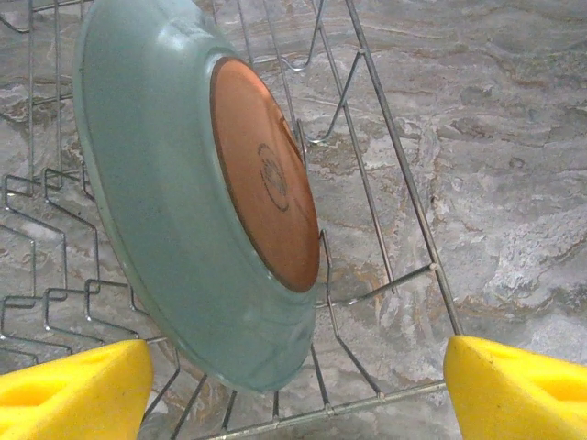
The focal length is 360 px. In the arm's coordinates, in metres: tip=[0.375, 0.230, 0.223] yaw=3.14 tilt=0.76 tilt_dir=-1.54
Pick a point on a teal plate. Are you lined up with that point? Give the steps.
Teal plate: at (148, 54)
Spot straight below the gripper: (304, 348)
Gap right in the image ≈ -0.049 m
Gap up in the image ≈ 0.096 m
Image right, in the arm's axes = (cos(yaw), sin(yaw)) = (cos(3.14), sin(3.14)) = (-1.000, 0.002)
Image up, in the arm's axes = (-sin(yaw), cos(yaw)) = (-0.002, -1.000)
Move = gap right × image right + gap up × image up = -0.049 × (-1.000, 0.002) + 0.096 × (-0.002, -1.000) = (0.049, -0.096) m
New position = tip + move = (0.375, 0.230) + (0.049, -0.096) = (0.424, 0.134) m
Distance to move = √(0.049² + (-0.096)²) = 0.108 m
Lined up (within 0.02 m)? 0.108 ≥ 0.02, so no
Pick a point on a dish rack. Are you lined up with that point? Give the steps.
Dish rack: at (49, 187)
Spot straight below the gripper: (304, 348)
Gap right in the image ≈ -0.231 m
Gap up in the image ≈ 0.139 m
Image right, in the arm's axes = (cos(yaw), sin(yaw)) = (cos(3.14), sin(3.14)) = (-1.000, 0.002)
Image up, in the arm's axes = (-sin(yaw), cos(yaw)) = (-0.002, -1.000)
Move = gap right × image right + gap up × image up = -0.231 × (-1.000, 0.002) + 0.139 × (-0.002, -1.000) = (0.231, -0.139) m
New position = tip + move = (0.375, 0.230) + (0.231, -0.139) = (0.606, 0.091) m
Distance to move = √(0.231² + (-0.139)²) = 0.270 m
Lined up (within 0.02 m)? 0.270 ≥ 0.02, so no
